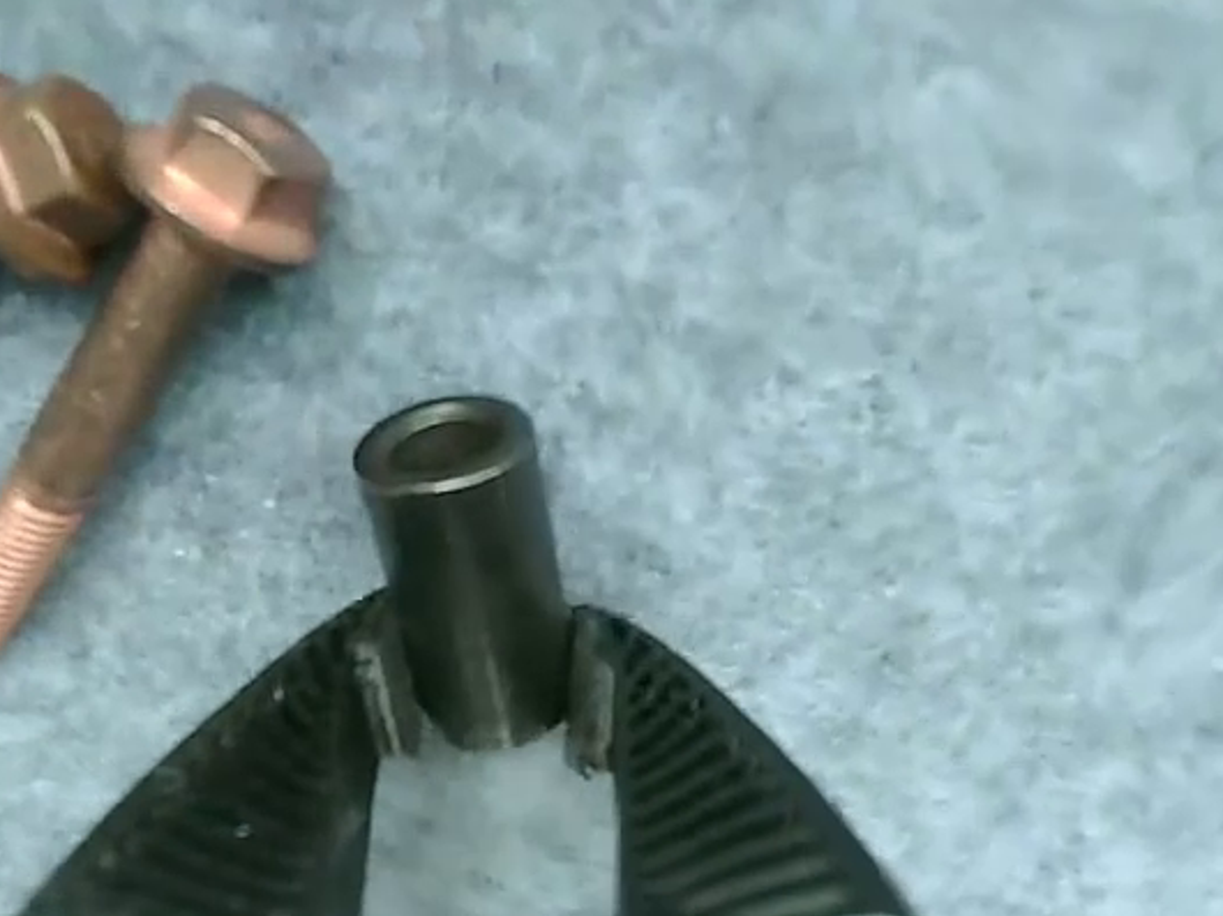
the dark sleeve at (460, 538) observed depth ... 100 millimeters
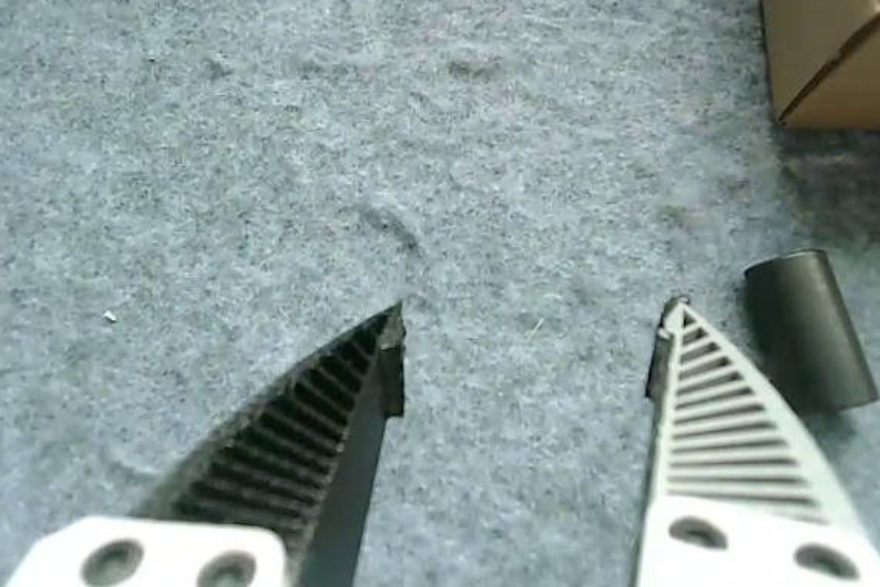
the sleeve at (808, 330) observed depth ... 150 millimeters
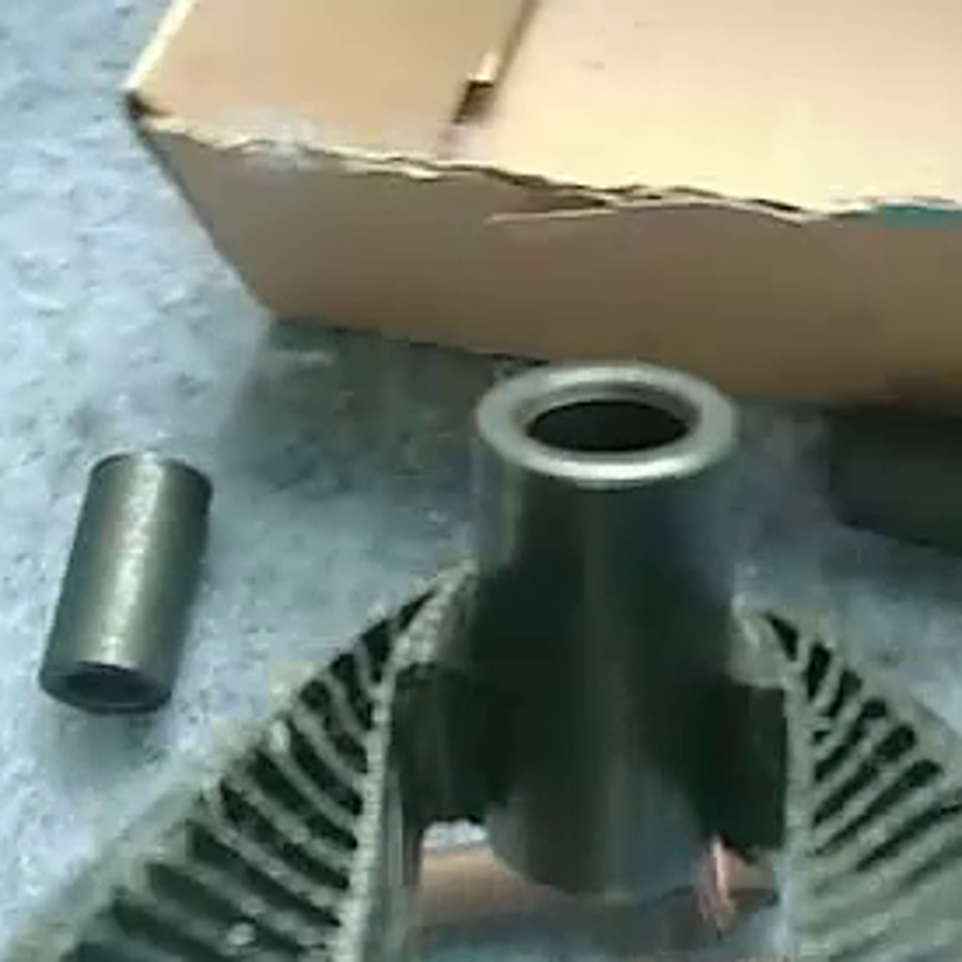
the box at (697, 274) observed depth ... 217 millimeters
